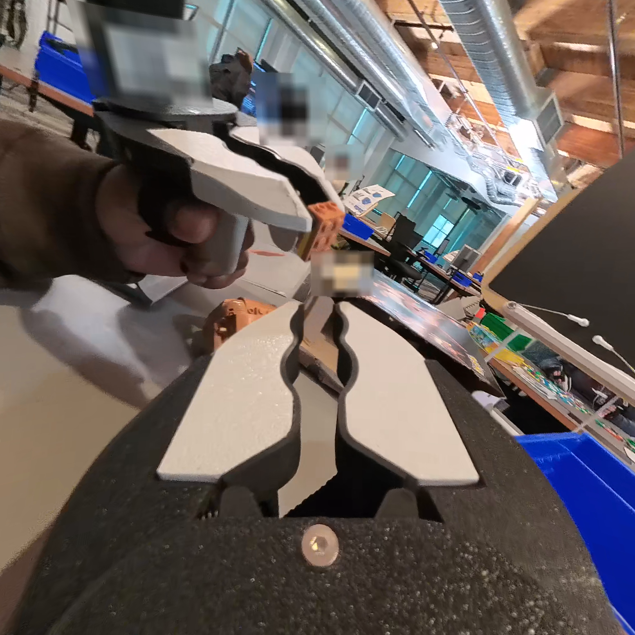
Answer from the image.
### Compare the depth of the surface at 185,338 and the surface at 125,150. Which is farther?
That's the surface at 185,338.

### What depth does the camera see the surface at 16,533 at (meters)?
Somewhere near 0.130 m.

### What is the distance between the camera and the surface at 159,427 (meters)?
I'd say 0.072 m.

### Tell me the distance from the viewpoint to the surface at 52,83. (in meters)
Depth: 1.313 m.

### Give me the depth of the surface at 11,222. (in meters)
Looks like 0.199 m.

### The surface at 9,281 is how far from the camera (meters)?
0.227 m or so.

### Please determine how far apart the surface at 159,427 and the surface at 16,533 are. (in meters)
About 0.123 m.

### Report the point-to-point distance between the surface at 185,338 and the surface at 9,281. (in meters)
Best guess: 0.124 m.

